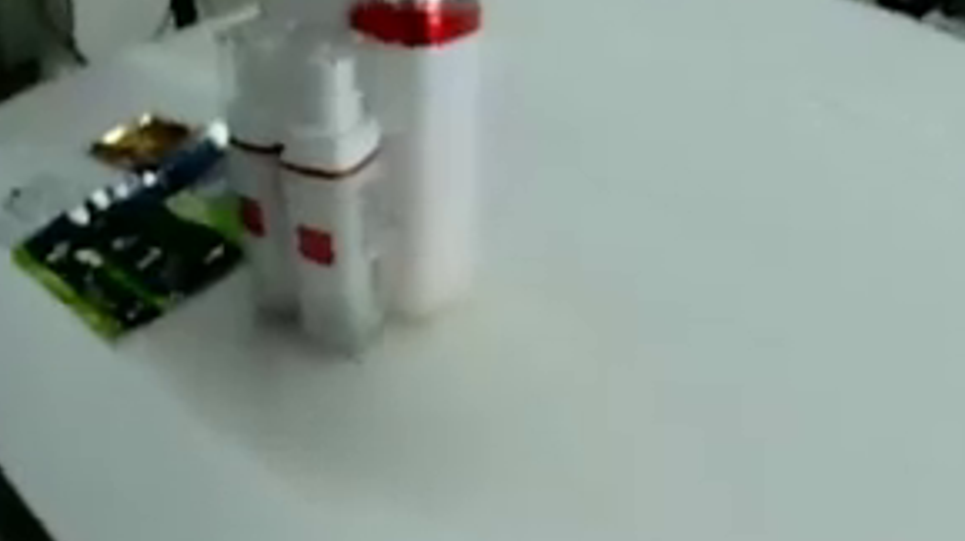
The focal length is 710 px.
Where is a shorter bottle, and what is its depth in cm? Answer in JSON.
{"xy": [328, 148], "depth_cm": 22.3}
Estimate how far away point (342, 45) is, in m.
0.22
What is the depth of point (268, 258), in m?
0.27
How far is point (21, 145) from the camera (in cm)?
42.4
